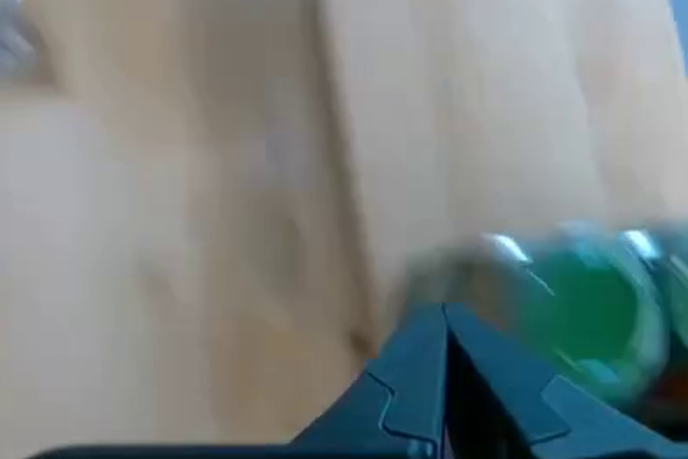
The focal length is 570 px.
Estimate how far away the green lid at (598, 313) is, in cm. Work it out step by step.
Physical size ≈ 4.5 cm
Edges: (531, 254), (660, 368)
Apparent size = √((660 - 531)² + (368 - 254)²) = 172 px
Distance = focal length · physical size / apparent size = 570 · 4.5 / 172 = 14.9 cm
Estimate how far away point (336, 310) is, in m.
0.28
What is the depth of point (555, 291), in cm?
14.8
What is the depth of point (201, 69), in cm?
27.8
